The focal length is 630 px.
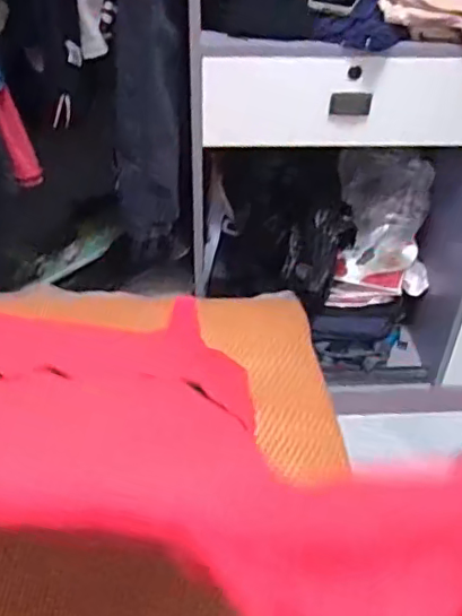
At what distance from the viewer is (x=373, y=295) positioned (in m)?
1.44

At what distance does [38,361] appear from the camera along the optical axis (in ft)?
1.82

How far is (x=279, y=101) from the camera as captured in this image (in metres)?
1.12

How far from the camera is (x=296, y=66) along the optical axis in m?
1.09

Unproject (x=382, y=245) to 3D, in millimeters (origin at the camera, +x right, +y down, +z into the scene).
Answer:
(333, -136, 1393)

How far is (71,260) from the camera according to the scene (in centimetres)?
150.3

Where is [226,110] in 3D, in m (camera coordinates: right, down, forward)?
(-0.008, -0.344, 1.123)

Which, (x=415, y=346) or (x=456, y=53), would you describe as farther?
(x=415, y=346)

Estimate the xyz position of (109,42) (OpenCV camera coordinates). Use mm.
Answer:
(-213, -463, 1132)

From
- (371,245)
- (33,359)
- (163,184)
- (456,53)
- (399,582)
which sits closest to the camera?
(399,582)

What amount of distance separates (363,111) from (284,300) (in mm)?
381

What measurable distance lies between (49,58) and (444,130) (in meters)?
0.69

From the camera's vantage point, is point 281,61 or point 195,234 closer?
point 281,61

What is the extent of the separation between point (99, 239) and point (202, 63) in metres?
0.54

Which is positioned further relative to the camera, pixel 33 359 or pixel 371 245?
pixel 371 245

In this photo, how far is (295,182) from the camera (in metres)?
1.36

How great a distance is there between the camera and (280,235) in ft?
4.63

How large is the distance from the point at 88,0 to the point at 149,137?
231mm

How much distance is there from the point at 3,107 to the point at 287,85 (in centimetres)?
49.8

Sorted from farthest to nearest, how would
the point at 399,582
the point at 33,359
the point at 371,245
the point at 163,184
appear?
1. the point at 371,245
2. the point at 163,184
3. the point at 33,359
4. the point at 399,582

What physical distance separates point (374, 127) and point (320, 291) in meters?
0.33

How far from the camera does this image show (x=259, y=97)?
1118 millimetres

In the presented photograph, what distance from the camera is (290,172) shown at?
4.440ft
